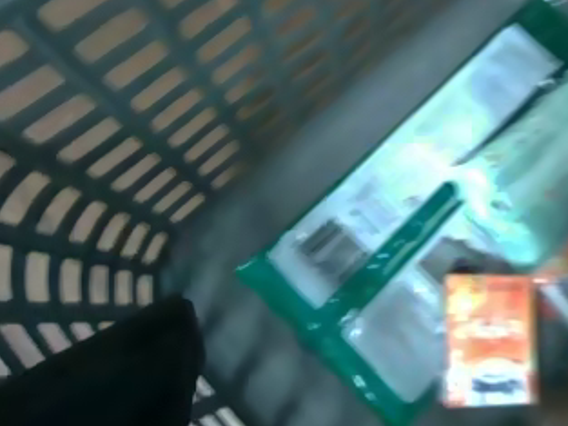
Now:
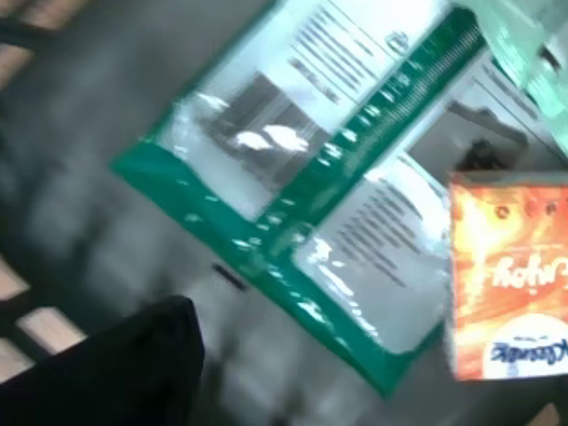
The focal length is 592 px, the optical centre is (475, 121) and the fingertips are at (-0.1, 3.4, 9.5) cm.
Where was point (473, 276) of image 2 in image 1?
[459, 330]
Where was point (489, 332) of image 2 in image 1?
[469, 370]
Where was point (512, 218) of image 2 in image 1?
[482, 293]
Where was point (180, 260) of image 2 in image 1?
[267, 339]
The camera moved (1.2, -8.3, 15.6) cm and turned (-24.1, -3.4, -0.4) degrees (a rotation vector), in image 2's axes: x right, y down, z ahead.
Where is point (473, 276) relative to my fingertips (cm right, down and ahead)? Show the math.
Same point in image 1: (459, 330)
Lens distortion: small
With the camera's turn undone = (459, 330) rotated by (24.1, 3.4, 0.4) degrees = (494, 73)
Disparity in y = 73 - 276 = -203 px
Pixels from centre = 73 - 121 = -48 px
Depth = (focal length * move down - pixels from centre * move ahead) / disparity = (592 * (-8.3) - (-48) * 15.6) / (-203) = (-4913.6 - (-748.8)) / (-203) = -4164.8 / (-203) = 20.5 cm
Right of the camera = (x - centre x) * depth / focal length = (473 - 475) * 20.5 / 592 = -0.1 cm
Down from the camera = (y - centre y) * depth / focal length = (276 - 121) * 20.5 / 592 = 5.4 cm
From the fingertips = (right, down, depth) - fingertips = (-0.1, 5.4, 20.5) - (-0.1, 3.4, 9.5) = (0.0, 2.0, 11.0) cm
Between the fingers? no
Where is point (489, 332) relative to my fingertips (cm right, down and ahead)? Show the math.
Same point in image 1: (469, 370)
Lens distortion: small
With the camera's turn undone = (469, 370) rotated by (24.1, 3.4, 0.4) degrees = (503, 108)
Disparity in y = 108 - 332 = -224 px
Pixels from centre = 108 - 121 = -13 px
Depth = (focal length * move down - pixels from centre * move ahead) / disparity = (592 * (-8.3) - (-13) * 15.6) / (-224) = (-4913.6 - (-202.8)) / (-224) = -4710.8 / (-224) = 21.0 cm
Right of the camera = (x - centre x) * depth / focal length = (489 - 475) * 21.0 / 592 = 0.5 cm
Down from the camera = (y - centre y) * depth / focal length = (332 - 121) * 21.0 / 592 = 7.5 cm
From the fingertips = (right, down, depth) - fingertips = (0.5, 7.5, 21.0) - (-0.1, 3.4, 9.5) = (0.6, 4.1, 11.5) cm
Between the fingers? no
